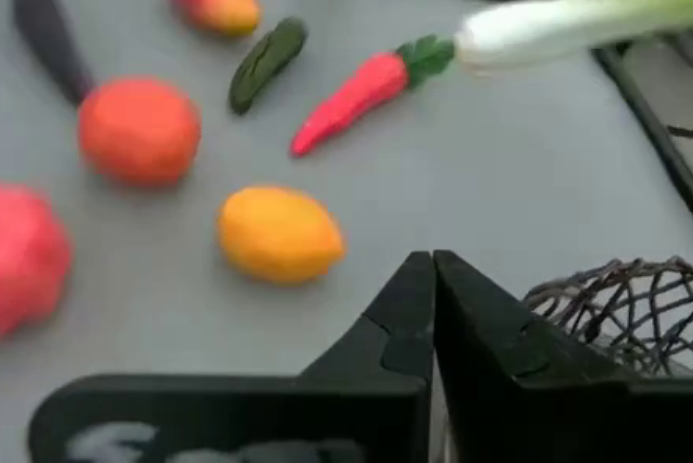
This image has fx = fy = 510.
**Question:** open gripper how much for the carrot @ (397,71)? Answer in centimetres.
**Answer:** 3.6 cm

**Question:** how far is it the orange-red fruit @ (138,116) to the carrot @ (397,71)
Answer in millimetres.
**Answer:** 231 mm

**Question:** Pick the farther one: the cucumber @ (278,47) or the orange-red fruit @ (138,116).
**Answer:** the cucumber

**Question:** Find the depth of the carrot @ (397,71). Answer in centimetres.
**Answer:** 46.1 cm

